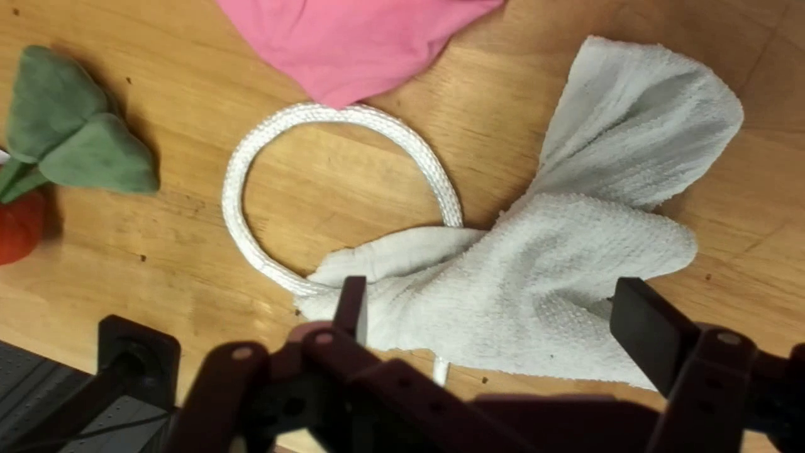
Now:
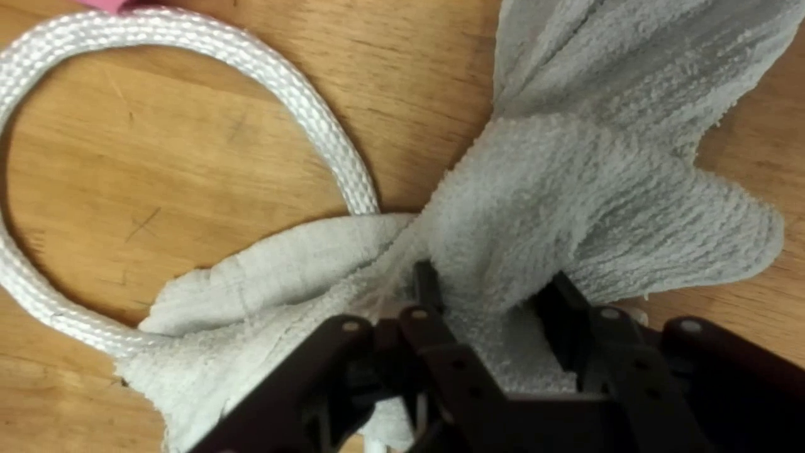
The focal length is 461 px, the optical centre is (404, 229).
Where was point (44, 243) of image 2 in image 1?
[266, 226]
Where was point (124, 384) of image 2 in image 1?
[297, 313]
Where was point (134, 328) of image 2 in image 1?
[305, 278]
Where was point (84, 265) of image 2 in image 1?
[286, 240]
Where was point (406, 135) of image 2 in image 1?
[488, 184]
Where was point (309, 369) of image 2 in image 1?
on the gripper
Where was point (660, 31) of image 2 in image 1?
[641, 147]
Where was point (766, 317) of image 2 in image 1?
[712, 317]
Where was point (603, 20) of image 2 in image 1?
[604, 141]
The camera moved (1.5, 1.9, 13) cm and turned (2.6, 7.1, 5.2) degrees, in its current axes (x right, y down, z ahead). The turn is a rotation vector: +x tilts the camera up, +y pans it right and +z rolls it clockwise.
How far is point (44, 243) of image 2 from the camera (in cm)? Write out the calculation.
In image 1: (266, 226)
Lens distortion: small
Without the rotation = (266, 226) rotated by (-2.6, -7.1, -5.2) degrees = (202, 263)
Parallax in x = 202 − 44 = 158 px
Pixels from centre = 202 − 404 = -202 px
Depth = (focal length × move right − pixels from centre × move ahead) ÷ parallax = (461 × 1.5 − (-202) × 13) ÷ 158 = (691.5 − (-2626)) ÷ 158 = 3317.5 ÷ 158 = 21.0 cm
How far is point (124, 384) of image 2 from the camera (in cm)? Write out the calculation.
In image 1: (297, 313)
Lens distortion: small
Without the rotation = (297, 313) rotated by (-2.6, -7.1, -5.2) degrees = (243, 351)
Parallax in x = 243 − 124 = 119 px
Pixels from centre = 243 − 404 = -161 px
Depth = (focal length × move right − pixels from centre × move ahead) ÷ parallax = (461 × 1.5 − (-161) × 13) ÷ 119 = (691.5 − (-2093)) ÷ 119 = 2784.5 ÷ 119 = 23.4 cm
